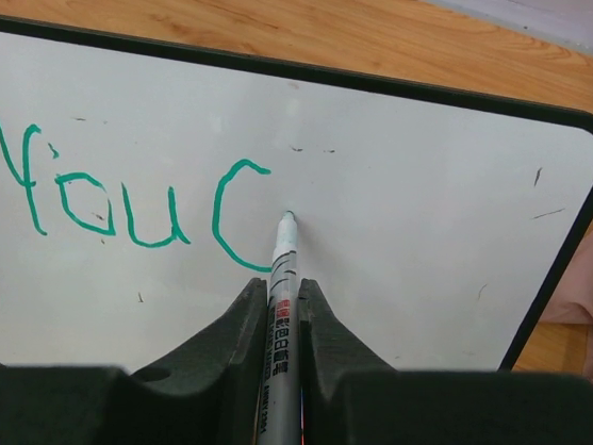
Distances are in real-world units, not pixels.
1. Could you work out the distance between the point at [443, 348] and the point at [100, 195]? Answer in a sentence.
A string stretched from the point at [443, 348] to the point at [100, 195] would measure 17.8 cm.
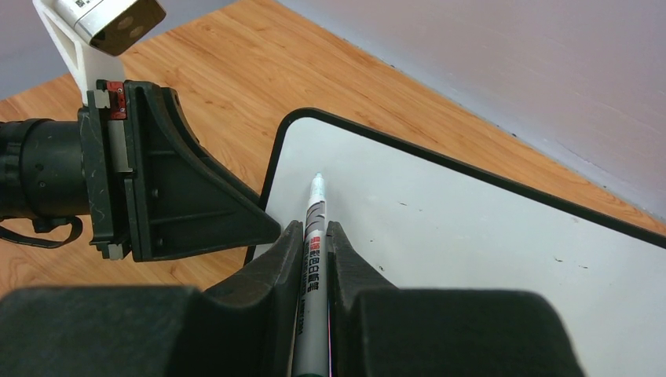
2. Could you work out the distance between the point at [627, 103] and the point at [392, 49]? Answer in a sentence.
A string stretched from the point at [627, 103] to the point at [392, 49] would measure 33.0 cm.
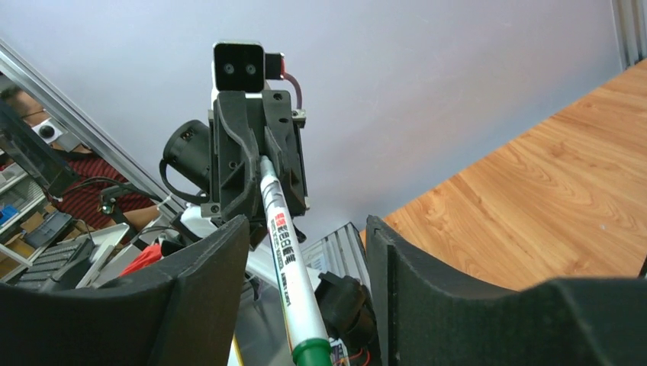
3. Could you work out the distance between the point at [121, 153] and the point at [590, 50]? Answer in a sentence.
A string stretched from the point at [121, 153] to the point at [590, 50] would measure 101.8 cm.
